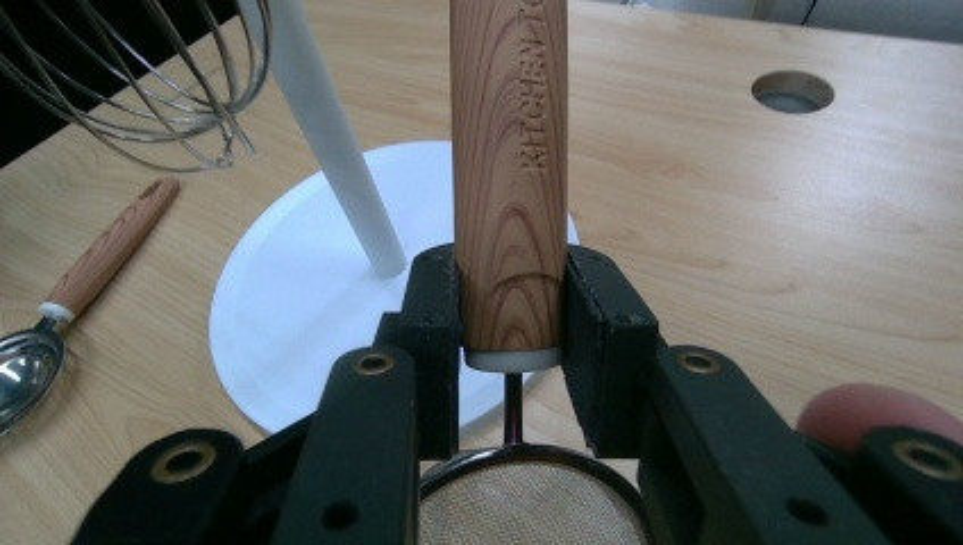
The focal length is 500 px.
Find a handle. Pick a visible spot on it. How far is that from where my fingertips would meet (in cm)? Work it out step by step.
Where the fingertips would meet: at (519, 301), depth ≈ 11.2 cm
Handle: at (512, 171), depth ≈ 9.2 cm
Ahead = object depth − fingertip depth = 9.2 − 11.2 = -2.0 cm
Right of the fingertips ≈ -0.3 cm
Down from the fingertips ≈ -2.5 cm
Total distance = √(ahead² + right² + down²) = √((-2.0)² + (-0.3)² + (-2.5)²) = 3.2 cm
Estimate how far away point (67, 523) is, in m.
0.227
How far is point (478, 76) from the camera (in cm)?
9.1
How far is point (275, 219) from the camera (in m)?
0.313
